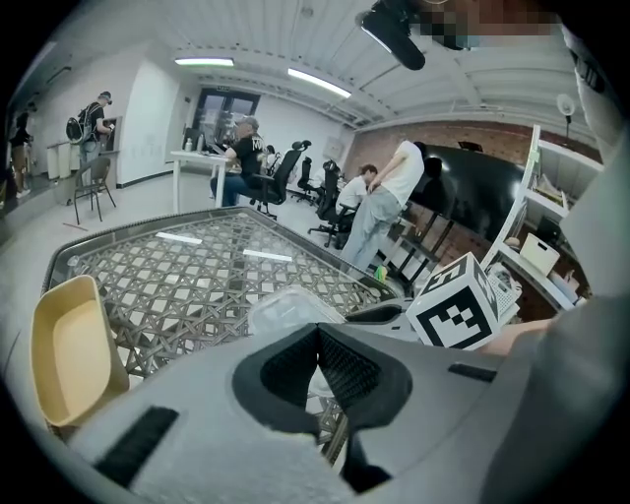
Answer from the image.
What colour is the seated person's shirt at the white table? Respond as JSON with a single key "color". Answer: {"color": "black"}
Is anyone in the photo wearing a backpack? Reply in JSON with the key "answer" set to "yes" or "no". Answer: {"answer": "yes"}
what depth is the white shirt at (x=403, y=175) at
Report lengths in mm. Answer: 1028 mm
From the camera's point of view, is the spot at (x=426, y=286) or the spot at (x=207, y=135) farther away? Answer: The spot at (x=207, y=135)
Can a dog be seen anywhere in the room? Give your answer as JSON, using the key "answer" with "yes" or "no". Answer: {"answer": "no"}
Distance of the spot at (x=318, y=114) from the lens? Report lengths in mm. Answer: 3564 mm
